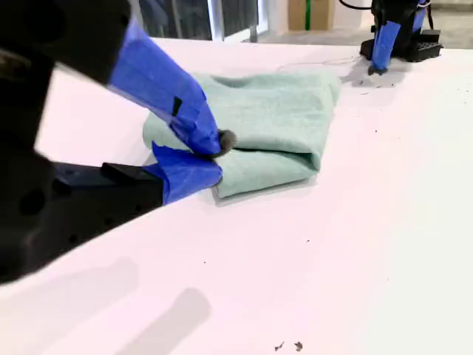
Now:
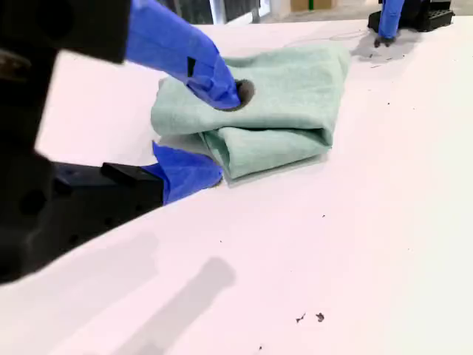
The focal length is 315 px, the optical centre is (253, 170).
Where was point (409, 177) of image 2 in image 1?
[392, 205]
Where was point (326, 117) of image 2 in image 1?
[315, 143]
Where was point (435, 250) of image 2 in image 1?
[413, 281]
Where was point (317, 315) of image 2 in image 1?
[295, 344]
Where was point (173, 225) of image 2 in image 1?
[157, 244]
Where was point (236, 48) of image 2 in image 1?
[232, 67]
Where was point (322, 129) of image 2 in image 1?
[311, 154]
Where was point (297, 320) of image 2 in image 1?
[276, 348]
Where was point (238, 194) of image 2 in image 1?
[224, 214]
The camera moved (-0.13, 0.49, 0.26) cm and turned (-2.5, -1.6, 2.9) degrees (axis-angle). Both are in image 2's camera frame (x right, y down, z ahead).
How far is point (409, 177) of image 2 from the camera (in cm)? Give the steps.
In image 1: (392, 205)
Lens distortion: small
Corrected for the turn = (392, 205) rotated by (2.5, 1.6, -2.9) degrees = (403, 184)
Parallax in y = 184 - 177 = 7 px, too small to triangulate
Depth by eye ≈ 15.5 cm
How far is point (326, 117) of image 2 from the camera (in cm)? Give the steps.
In image 1: (315, 143)
Lens distortion: small
Corrected for the turn = (315, 143) rotated by (2.5, 1.6, -2.9) degrees = (323, 126)
Parallax in y = 126 - 117 = 9 px, too small to triangulate
Depth by eye ≈ 17.7 cm
